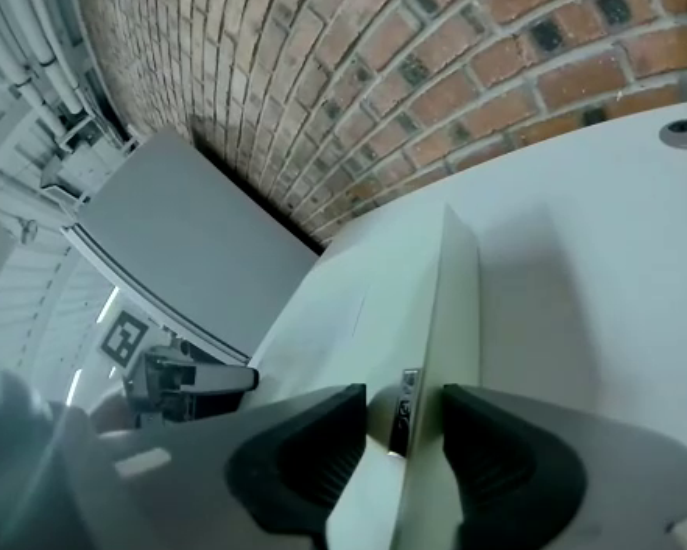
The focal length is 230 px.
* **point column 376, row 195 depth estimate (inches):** 22.4
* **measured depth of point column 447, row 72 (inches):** 9.3
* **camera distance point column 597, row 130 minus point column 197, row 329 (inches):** -26.3
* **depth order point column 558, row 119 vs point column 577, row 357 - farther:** point column 558, row 119
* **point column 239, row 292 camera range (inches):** 34.8
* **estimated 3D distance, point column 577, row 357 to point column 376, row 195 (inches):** 21.4
